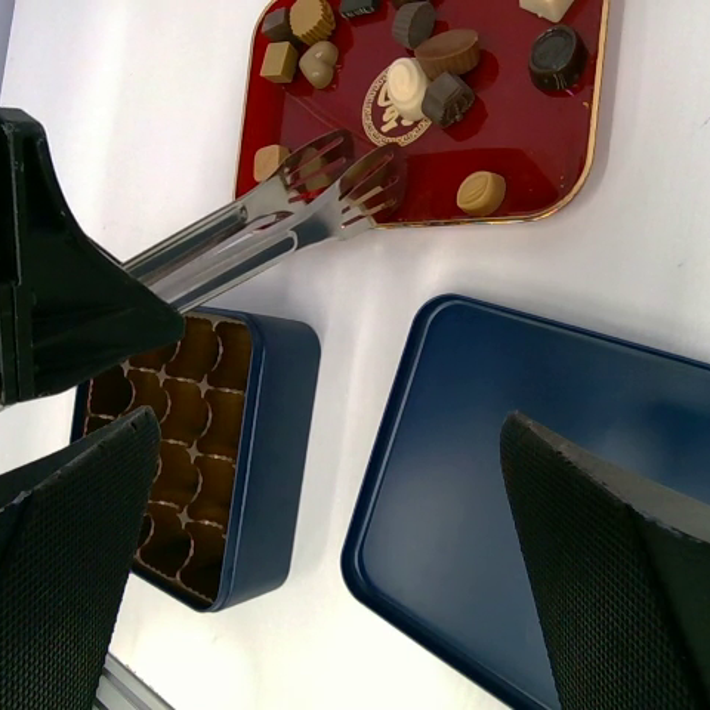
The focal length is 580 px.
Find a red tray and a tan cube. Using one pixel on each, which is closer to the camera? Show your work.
Red tray: pixel (524, 133), depth ≈ 30.4 cm
Tan cube: pixel (281, 58), depth ≈ 38.7 cm
Comparison: 30.4 < 38.7
Answer: red tray
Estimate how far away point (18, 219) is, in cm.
17.9
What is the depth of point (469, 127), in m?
0.323
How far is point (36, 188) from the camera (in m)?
0.183
